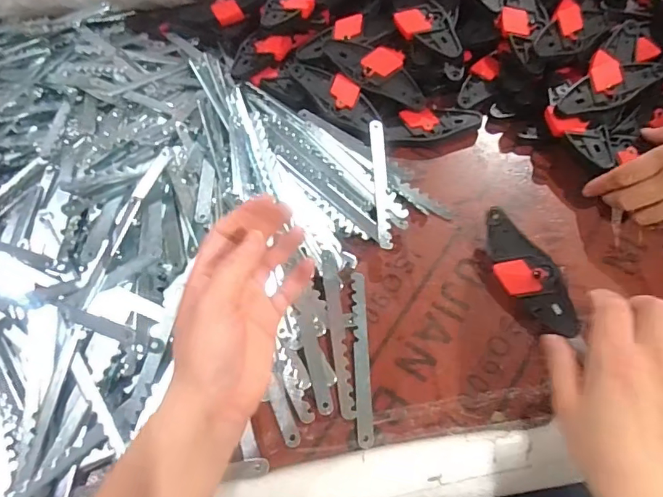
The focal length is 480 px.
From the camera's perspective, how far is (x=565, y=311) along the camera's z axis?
0.396m

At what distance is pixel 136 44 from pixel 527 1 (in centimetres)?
47.0

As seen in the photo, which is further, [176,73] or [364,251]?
[176,73]

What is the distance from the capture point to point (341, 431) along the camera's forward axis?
38.1 centimetres

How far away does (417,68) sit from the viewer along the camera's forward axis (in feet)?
1.701

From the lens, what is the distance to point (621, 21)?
1.636ft

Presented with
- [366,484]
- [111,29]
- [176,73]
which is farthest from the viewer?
[111,29]

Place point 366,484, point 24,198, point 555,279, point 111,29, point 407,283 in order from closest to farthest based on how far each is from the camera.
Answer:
point 366,484
point 555,279
point 407,283
point 24,198
point 111,29

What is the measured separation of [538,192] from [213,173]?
320 mm

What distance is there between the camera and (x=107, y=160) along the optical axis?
0.460 meters

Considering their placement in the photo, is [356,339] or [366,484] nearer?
[366,484]

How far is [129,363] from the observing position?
40.6 centimetres

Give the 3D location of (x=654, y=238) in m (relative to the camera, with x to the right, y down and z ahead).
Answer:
(0.301, -0.009, 0.433)

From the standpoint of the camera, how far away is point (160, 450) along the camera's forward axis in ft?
0.897

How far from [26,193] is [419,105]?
0.409m

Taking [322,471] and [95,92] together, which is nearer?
[322,471]

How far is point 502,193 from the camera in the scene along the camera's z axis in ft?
1.550

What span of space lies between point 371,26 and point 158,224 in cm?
32.1

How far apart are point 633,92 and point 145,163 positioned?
480mm

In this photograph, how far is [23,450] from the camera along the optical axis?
0.386 meters

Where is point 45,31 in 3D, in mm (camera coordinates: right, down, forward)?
(-332, -253, 572)

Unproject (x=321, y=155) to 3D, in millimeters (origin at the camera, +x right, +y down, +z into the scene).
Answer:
(-10, -94, 483)

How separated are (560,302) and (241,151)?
0.324 meters
